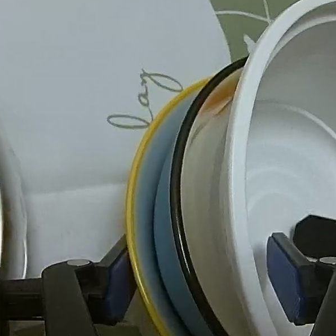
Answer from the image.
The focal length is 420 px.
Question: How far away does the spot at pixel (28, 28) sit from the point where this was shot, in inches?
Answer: 8.8

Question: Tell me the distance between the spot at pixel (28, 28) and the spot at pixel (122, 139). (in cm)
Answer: 8.6

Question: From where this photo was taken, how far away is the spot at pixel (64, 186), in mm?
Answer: 197

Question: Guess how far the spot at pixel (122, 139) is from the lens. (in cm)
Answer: 21.5

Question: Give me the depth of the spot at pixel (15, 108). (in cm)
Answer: 20.5

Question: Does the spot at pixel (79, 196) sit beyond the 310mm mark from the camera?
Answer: No.

